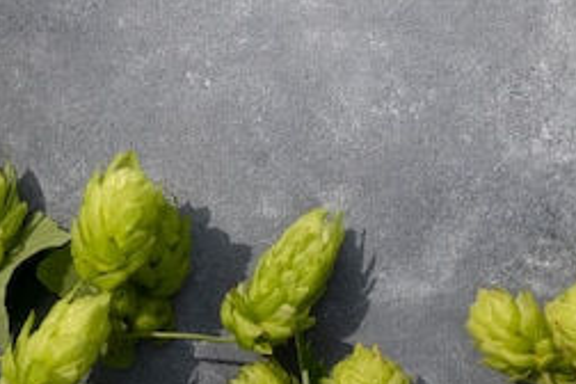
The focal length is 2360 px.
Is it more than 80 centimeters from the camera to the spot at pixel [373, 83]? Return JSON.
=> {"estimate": false}
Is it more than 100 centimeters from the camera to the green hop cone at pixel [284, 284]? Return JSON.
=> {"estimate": false}
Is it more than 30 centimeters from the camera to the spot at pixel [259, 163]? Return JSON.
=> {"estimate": true}
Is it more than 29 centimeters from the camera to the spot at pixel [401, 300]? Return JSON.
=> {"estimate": true}
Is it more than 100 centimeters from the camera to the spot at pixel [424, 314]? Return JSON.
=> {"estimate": false}
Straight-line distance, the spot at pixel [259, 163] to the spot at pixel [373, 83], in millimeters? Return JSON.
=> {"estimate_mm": 32}
